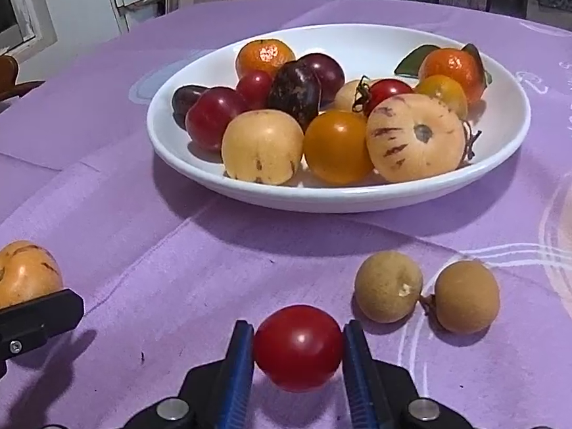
[request] Taking the white oval plate seen at <366, 48> as the reference, is the large orange fruit seen at <461, 66> closer or farther from the camera's point of view?
[reply] Closer
[request] What depth direction, closer to the camera or farther from it, takes the white oval plate seen at <366, 48> to the small red tomato seen at <300, 339>?
[reply] Closer
[request] Which way in the image, up or down, should the robot move the small red tomato seen at <300, 339> to put it at the large orange fruit seen at <461, 66>?
[reply] Up
[request] In the photo, is the large orange fruit seen at <461, 66> further right or further left than the small red tomato seen at <300, 339>?
[reply] Right
